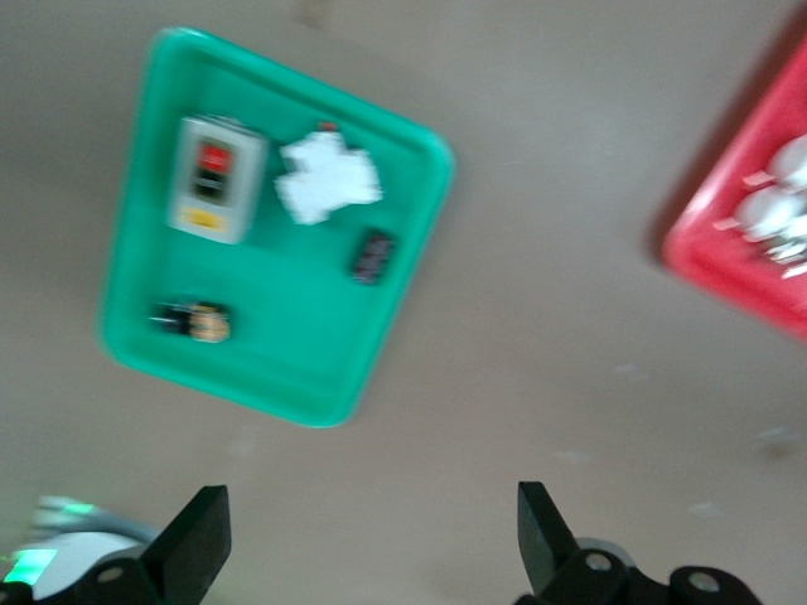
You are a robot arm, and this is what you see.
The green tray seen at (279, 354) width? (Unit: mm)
Roughly 272 mm
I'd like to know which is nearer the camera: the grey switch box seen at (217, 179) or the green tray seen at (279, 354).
The grey switch box
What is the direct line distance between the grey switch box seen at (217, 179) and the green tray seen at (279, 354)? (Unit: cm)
Roughly 20.2 cm
